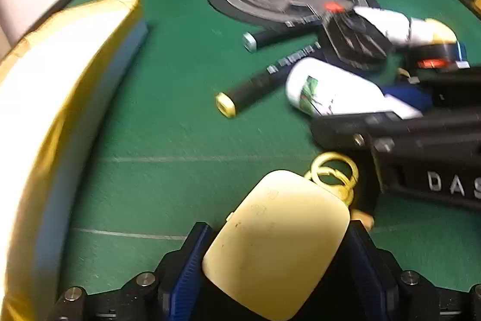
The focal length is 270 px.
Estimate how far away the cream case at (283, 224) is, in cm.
10.9
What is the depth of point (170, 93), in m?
0.172
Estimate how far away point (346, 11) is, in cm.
18.5
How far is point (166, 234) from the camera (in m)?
0.120
